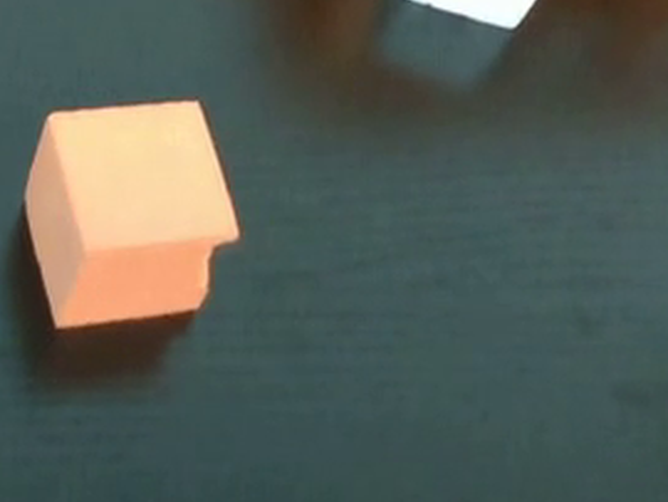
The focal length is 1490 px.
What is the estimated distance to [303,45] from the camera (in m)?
0.416

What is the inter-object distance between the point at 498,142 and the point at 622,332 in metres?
0.062

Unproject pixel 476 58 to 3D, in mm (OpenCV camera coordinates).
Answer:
(40, -55, 435)

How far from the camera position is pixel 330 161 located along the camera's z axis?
1.305 feet

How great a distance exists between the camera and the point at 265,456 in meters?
0.344

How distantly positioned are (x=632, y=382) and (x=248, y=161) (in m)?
0.113

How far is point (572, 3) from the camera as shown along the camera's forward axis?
46.0 cm

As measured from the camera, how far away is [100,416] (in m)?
0.336

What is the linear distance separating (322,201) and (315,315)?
0.035m

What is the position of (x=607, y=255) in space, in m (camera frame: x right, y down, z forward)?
(0.072, 0.001, 0.413)

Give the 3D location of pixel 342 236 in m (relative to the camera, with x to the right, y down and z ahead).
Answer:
(0.002, -0.004, 0.386)

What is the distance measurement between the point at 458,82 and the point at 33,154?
5.00 inches

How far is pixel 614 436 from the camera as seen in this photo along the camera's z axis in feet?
1.255

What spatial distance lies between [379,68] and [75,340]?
0.420 feet

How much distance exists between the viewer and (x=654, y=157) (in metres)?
0.438

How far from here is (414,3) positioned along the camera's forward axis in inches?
17.22

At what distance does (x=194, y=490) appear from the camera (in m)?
0.334

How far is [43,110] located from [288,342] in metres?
0.086
